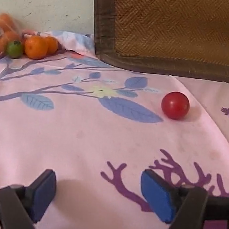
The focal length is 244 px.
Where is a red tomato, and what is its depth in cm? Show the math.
Position in the image: (175, 105)
Opposite edges: (163, 97), (187, 114)
Size in pixels = sqrt((187 - 163)^2 + (114 - 97)^2) = 29 px
Physical size: about 3.0 cm
Depth = focal length * physical size / size in pixels = 244 * 3.0 / 29 = 25.2 cm
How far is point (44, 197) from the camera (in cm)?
12.2
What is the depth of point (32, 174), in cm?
16.9
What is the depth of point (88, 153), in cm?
19.5
